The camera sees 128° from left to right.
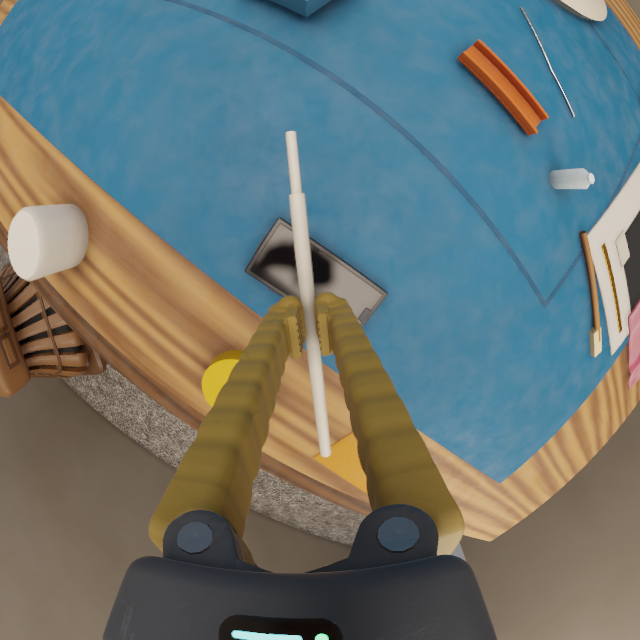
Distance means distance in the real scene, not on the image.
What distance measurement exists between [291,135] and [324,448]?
0.29m

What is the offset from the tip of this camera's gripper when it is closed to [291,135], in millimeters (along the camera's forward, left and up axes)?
(-52, 13, 136)

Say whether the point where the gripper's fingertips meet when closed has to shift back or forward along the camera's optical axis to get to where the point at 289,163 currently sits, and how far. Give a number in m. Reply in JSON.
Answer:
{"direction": "back", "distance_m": 0.042}

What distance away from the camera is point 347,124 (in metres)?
0.27

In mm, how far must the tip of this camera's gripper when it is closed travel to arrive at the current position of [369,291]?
120

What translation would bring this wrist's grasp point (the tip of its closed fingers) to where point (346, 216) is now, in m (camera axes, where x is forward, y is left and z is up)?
(0.077, -0.038, 0.117)

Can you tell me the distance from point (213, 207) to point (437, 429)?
18.05 inches

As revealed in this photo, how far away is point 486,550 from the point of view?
894mm

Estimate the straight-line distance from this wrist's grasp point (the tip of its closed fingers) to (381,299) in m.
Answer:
0.13

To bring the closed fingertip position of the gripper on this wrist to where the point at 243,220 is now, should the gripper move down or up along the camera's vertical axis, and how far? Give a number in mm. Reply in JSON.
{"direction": "up", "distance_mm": 115}

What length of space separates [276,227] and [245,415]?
9.68 inches

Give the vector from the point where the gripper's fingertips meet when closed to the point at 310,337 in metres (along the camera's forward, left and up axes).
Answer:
(0.004, 0.000, -0.015)

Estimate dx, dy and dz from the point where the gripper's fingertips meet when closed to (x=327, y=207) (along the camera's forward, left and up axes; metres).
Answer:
(0.073, -0.017, 0.127)

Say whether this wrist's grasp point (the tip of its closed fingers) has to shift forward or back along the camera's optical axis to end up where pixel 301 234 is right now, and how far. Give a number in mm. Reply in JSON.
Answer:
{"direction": "back", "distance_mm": 25}

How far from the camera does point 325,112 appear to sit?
0.878ft

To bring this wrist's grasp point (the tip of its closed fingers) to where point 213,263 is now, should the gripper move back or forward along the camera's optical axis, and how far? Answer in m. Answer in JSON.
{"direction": "forward", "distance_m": 0.092}

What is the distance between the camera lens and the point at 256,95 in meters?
0.26

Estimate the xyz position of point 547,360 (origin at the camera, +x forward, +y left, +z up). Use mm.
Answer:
(383, -392, -70)

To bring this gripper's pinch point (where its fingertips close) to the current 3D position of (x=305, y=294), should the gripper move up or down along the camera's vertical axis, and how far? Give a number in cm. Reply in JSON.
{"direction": "up", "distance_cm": 2.0}

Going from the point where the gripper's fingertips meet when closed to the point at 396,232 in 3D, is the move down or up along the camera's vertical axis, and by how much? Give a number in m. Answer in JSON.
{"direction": "up", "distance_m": 0.102}
